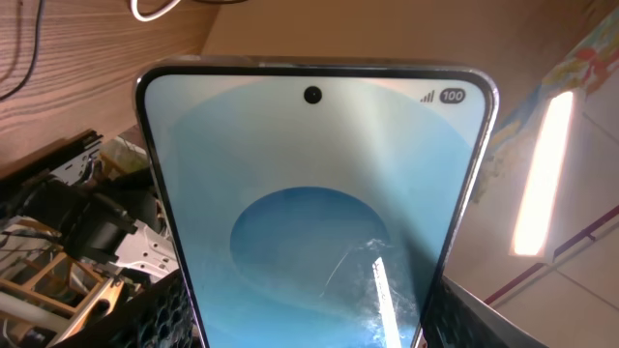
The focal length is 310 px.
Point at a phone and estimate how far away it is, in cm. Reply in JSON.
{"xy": [314, 158], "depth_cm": 7.1}
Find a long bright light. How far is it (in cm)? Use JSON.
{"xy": [536, 206], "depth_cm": 199.0}
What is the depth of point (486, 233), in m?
2.540
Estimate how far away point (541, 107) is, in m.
2.378
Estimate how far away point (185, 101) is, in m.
0.066
